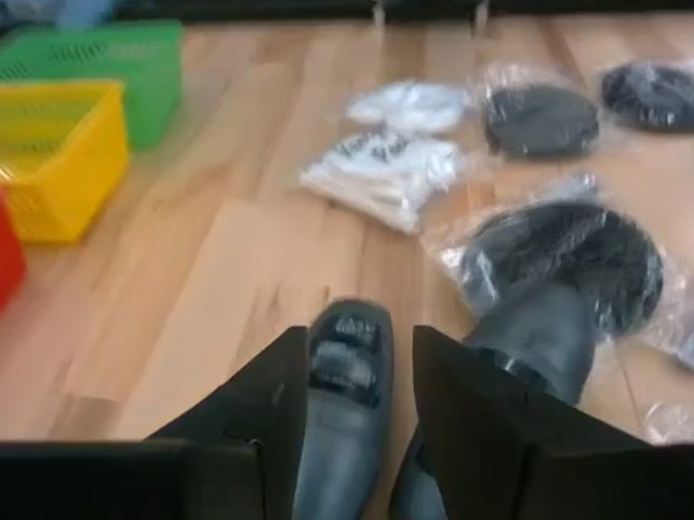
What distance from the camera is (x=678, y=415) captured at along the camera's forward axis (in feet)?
0.643

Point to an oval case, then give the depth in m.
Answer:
[347,379], 0.171 m

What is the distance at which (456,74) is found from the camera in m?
0.421

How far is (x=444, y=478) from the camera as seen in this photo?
86mm

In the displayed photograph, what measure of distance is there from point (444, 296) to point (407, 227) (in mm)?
46

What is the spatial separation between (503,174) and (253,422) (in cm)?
29.0

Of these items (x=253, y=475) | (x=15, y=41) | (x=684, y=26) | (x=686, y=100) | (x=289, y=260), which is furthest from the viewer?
(x=684, y=26)

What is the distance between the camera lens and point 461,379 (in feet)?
0.257

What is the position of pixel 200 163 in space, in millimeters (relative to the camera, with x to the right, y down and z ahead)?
(-108, -71, 340)

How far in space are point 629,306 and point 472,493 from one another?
0.181 meters

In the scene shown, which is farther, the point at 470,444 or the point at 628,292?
the point at 628,292

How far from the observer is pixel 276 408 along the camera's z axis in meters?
0.066

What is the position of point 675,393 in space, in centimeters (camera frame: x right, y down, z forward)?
(13.9, 5.7, 20.3)

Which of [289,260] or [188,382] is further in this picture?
[289,260]

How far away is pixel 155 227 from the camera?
0.958 feet

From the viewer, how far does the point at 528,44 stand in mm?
458

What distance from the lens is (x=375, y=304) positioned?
22.1 centimetres

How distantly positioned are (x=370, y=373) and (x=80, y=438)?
13.1 cm
